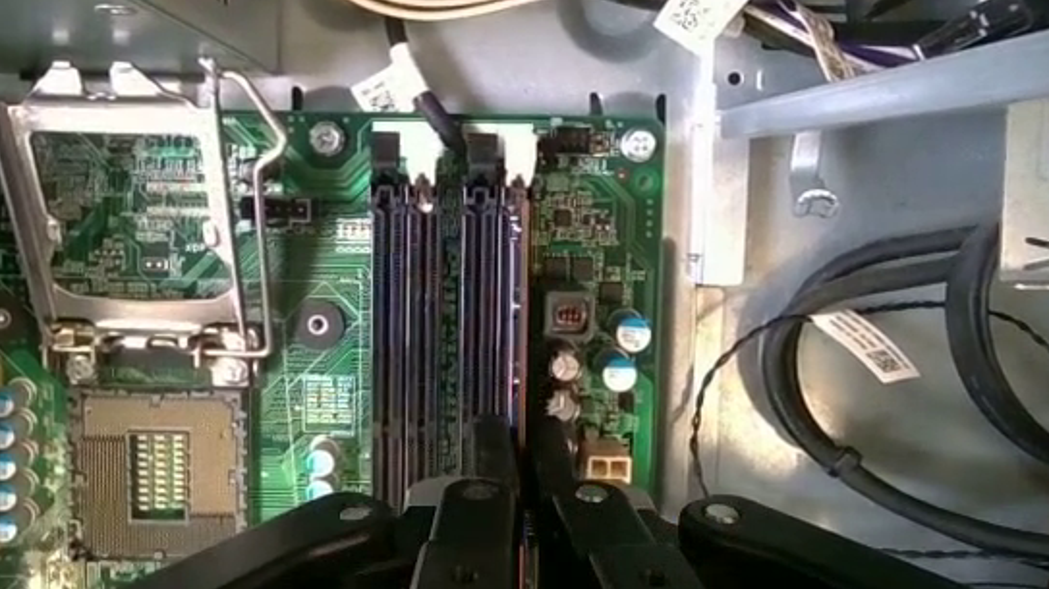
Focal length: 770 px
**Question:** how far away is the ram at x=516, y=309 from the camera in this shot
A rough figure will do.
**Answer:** 6 inches

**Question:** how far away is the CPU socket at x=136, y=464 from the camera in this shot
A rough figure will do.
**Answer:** 7 inches

